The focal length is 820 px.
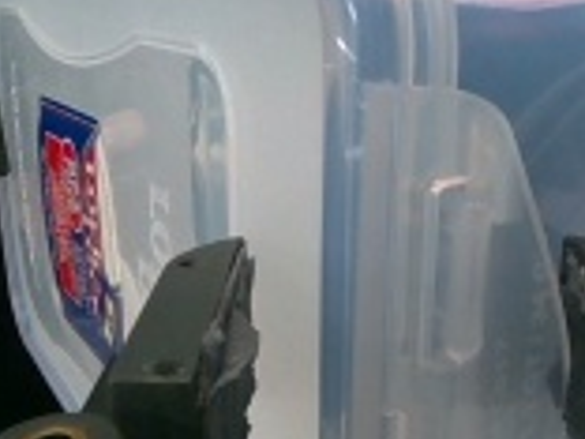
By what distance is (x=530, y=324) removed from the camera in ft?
0.33

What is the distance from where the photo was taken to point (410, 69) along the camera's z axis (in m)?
0.09

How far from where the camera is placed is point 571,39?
0.331ft

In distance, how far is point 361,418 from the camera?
0.09 m

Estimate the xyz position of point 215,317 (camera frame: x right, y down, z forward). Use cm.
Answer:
(-0.8, 1.0, 8.4)

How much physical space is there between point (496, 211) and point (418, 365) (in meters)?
0.02

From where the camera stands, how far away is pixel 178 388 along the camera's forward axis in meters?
0.07

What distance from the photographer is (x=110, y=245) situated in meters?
0.21

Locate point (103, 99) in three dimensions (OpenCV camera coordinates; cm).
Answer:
(-4.4, -2.8, 19.5)

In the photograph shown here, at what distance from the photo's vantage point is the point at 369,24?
8.5cm

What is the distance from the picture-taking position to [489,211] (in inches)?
3.69

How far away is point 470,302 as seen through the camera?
3.75 inches

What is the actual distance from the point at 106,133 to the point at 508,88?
12.2cm

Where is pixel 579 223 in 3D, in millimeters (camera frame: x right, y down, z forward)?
(41, 1, 114)

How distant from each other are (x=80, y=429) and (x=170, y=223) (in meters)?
0.10

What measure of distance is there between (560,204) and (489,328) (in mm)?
23

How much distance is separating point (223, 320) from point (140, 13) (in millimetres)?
100
